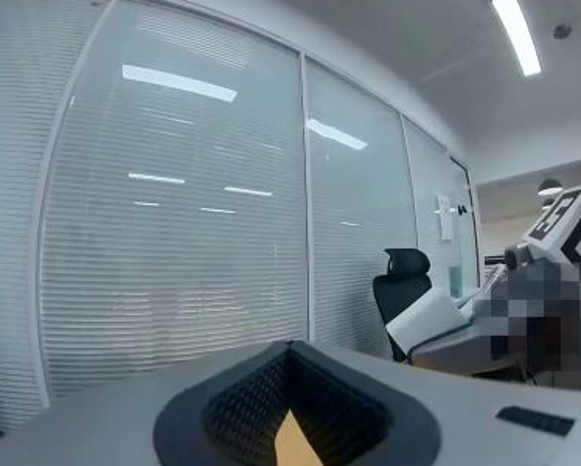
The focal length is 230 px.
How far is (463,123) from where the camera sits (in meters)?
3.074

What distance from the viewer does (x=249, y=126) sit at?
999 millimetres

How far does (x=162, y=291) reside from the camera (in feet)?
2.448

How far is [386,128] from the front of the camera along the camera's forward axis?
164.3cm

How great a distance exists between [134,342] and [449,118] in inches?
156.30

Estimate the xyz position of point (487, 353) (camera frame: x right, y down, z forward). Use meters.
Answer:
(0.129, 0.080, 0.118)

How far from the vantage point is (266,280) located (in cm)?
97.2

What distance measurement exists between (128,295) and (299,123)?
1096 millimetres

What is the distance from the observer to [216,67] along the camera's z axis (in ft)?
3.056

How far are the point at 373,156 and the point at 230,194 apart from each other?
3.439 ft

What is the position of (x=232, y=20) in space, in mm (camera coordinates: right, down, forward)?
(-311, -1143, 976)

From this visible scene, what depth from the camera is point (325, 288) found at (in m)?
1.128

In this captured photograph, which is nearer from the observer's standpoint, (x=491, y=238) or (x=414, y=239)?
(x=414, y=239)

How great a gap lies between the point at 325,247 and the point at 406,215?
86.5 centimetres

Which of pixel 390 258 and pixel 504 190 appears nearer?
pixel 390 258

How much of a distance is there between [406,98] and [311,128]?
1478 mm

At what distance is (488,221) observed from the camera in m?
3.712

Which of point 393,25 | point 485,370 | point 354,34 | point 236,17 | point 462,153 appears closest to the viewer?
point 485,370

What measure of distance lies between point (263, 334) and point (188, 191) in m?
0.651

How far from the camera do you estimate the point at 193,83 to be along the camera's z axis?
2.840 ft

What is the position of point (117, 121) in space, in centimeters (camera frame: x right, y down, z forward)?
(-63.8, -40.9, 69.4)

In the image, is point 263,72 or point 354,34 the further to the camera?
point 354,34

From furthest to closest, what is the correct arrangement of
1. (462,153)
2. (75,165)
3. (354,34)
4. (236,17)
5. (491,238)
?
(491,238), (462,153), (354,34), (236,17), (75,165)
